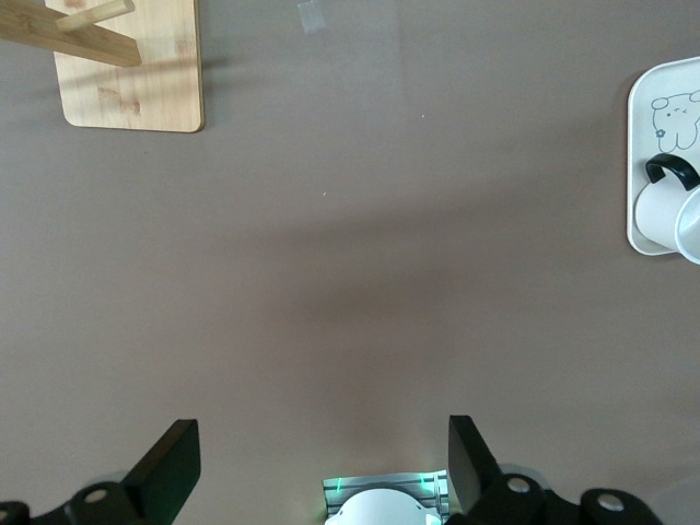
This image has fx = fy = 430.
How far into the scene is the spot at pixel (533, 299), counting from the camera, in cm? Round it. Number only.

55

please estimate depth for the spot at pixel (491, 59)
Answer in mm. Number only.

463

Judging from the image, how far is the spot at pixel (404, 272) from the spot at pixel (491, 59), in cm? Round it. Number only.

26

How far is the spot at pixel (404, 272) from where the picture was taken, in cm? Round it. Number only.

54

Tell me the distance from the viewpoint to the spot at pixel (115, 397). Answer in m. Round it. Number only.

0.62

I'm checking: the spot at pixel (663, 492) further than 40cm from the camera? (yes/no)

Yes.

